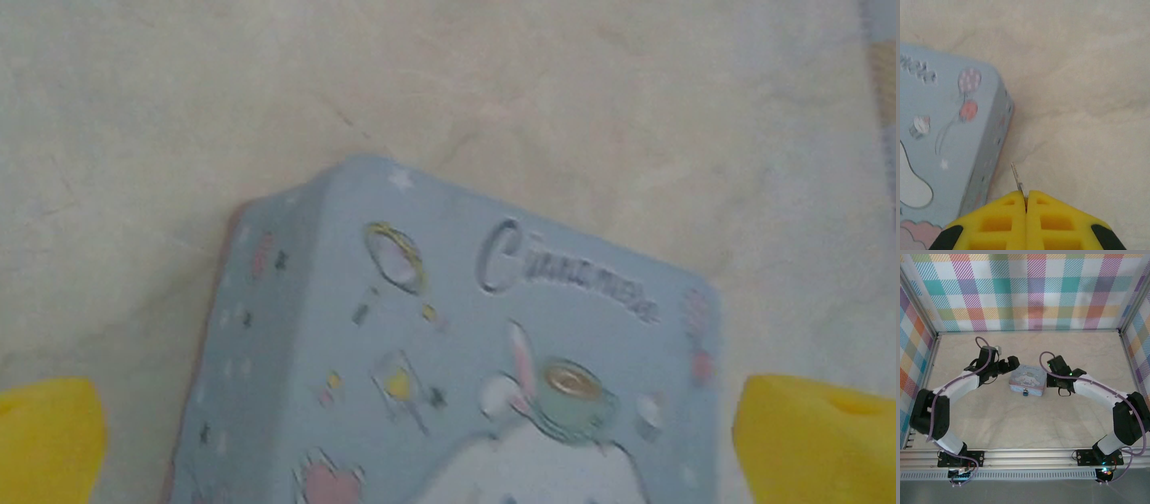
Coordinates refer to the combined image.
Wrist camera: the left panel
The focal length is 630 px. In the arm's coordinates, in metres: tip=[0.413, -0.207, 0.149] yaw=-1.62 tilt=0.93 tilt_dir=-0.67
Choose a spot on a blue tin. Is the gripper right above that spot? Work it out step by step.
Blue tin: pixel (455, 397)
Where the gripper would land: (160, 375)
Error right in the image ≈ 0.053 m
Error up in the image ≈ -0.005 m
Image right, in the arm's axes = (cos(yaw), sin(yaw)) = (cos(-1.62), sin(-1.62)) = (-0.049, -0.999)
Image up, in the arm's axes = (-sin(yaw), cos(yaw)) = (0.999, -0.049)
Move = error right × image right + error up × image up = 0.053 × (-0.049, -0.999) + (-0.005) × (0.999, -0.049) = (-0.008, -0.053) m
Target = tip + move = (0.413, -0.207) + (-0.008, -0.053) = (0.405, -0.260) m
Length of the move = √((-0.008)² + (-0.053)²) = 0.054 m
Lined up (within 0.02 m)? 0.054 ≥ 0.02, so no
